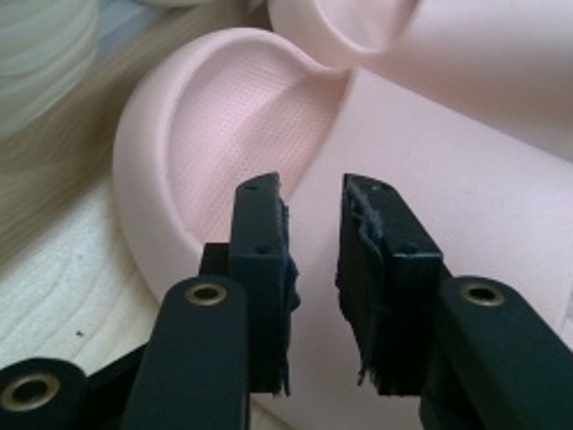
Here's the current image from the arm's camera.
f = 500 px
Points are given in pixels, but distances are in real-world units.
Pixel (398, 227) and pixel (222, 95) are 10.1 centimeters apart.
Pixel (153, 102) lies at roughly 14.6 centimeters from the camera.
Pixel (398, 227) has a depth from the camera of 8.4 centimeters.
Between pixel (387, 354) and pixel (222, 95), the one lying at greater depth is pixel (222, 95).
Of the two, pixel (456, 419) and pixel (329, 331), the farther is pixel (329, 331).
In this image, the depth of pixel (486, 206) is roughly 13.1 centimeters.
